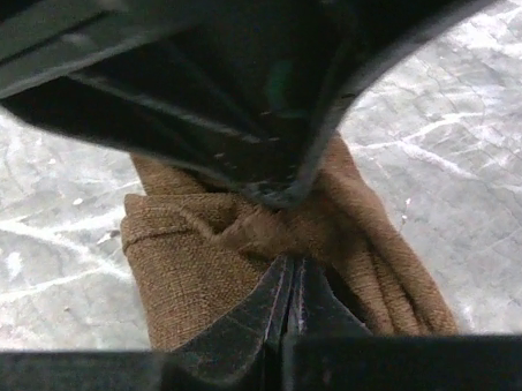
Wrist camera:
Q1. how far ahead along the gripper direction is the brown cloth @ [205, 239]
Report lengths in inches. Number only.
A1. 0.4

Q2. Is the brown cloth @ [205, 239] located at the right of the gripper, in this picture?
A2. no

